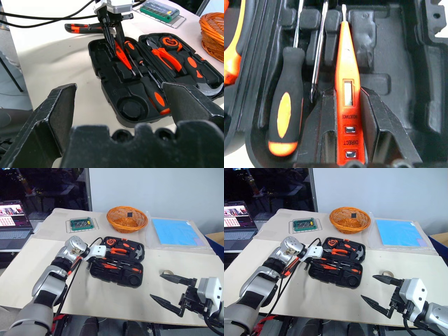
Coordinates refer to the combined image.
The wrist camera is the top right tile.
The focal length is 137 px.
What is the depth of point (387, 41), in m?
0.127
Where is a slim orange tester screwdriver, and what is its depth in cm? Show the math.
Position in the image: (347, 94)
Edge pixels: (335, 85), (359, 84)
Size in pixels = √((359 - 335)² + (85 - 84)²) = 24 px
Actual size ≈ 1.6 cm
Distance from the camera = focal length · actual size / size in pixels = 137 · 1.6 / 24 = 9.1 cm
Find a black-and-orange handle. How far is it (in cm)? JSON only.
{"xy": [287, 119], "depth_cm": 9.3}
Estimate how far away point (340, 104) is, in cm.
8.4
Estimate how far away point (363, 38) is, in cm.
10.3
